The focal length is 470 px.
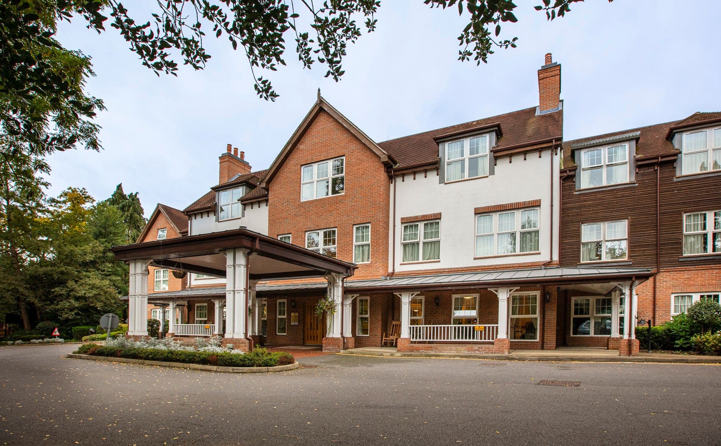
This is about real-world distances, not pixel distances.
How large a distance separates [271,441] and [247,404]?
2346 millimetres

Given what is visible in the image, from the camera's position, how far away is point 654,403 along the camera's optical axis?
291 inches

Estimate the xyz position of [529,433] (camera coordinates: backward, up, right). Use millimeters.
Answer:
(-5719, -2566, 2060)

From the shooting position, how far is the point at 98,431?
6008 mm

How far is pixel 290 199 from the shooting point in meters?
23.9

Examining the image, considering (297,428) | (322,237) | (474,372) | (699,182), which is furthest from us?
(322,237)

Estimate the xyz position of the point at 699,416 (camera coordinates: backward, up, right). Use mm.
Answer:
(-6504, -2683, 4704)

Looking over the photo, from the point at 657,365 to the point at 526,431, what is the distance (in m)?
9.41

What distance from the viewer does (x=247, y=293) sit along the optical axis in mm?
13875

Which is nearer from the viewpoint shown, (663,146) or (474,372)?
(474,372)

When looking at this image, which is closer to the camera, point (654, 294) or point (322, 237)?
point (654, 294)

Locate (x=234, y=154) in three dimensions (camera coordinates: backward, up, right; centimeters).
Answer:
(-3106, 455, -832)

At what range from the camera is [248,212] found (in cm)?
2622

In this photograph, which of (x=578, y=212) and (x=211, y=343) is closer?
(x=211, y=343)

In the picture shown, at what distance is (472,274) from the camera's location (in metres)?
18.3

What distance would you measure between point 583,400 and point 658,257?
12383 mm

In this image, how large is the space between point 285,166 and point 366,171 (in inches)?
196

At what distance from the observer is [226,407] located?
7.39 metres

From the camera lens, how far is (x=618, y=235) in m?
18.5

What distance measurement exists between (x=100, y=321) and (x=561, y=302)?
17410 millimetres

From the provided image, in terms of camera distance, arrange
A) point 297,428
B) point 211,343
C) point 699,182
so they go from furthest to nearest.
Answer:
point 699,182 > point 211,343 > point 297,428

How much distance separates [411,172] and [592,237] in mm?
7895

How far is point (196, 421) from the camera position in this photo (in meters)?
6.49
